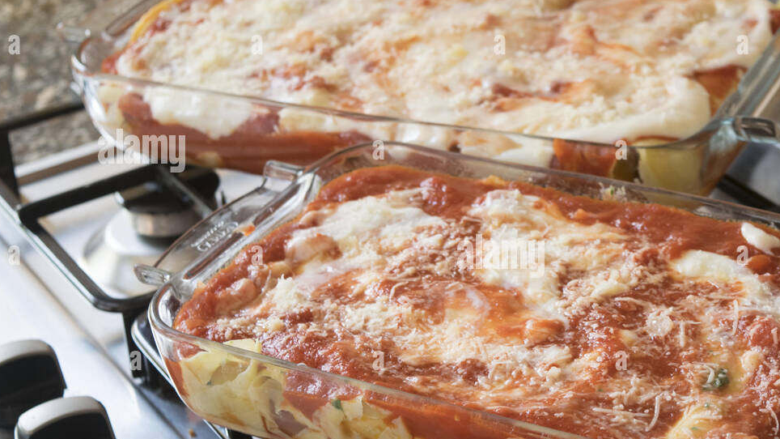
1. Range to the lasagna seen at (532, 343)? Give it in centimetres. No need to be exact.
73
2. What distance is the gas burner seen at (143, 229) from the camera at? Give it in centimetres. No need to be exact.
95
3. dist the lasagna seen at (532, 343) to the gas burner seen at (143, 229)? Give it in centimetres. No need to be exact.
30
